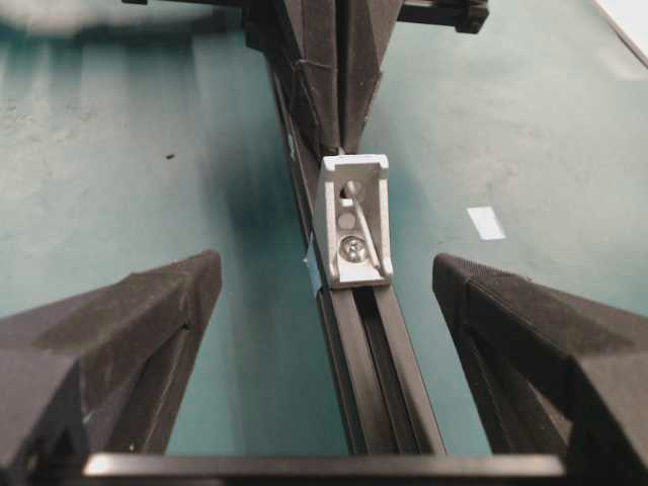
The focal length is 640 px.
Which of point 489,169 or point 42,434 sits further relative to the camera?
point 489,169

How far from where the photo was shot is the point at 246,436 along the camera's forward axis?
0.633 feet

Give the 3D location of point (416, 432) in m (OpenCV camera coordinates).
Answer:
(0.026, 0.048, 0.160)

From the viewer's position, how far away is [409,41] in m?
0.35

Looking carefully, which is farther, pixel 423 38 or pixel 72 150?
pixel 423 38

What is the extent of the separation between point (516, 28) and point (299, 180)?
0.21 metres

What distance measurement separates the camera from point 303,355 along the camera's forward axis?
0.21m

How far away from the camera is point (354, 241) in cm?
19.6

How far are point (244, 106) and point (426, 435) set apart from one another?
187mm

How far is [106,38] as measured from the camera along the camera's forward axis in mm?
328

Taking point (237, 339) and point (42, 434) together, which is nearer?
point (42, 434)

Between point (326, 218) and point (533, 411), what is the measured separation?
0.08 m

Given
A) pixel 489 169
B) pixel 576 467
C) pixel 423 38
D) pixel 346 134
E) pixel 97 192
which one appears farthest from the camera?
pixel 423 38

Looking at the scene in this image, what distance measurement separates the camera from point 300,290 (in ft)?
0.76

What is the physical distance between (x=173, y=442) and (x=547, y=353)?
0.13m

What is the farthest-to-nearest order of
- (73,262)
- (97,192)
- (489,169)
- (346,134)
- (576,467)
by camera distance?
(489,169) → (97,192) → (73,262) → (346,134) → (576,467)

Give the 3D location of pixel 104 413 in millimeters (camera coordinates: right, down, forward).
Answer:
(-38, 32, 116)

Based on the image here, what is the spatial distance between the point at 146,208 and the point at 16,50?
130 mm

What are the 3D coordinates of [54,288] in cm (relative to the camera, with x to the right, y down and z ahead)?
(-9.0, 1.7, 22.4)

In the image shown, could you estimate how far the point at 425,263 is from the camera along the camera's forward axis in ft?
0.80

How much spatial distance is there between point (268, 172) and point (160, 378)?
14.8 cm

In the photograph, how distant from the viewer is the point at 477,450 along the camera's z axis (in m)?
0.20

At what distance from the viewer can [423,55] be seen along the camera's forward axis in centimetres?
34.0
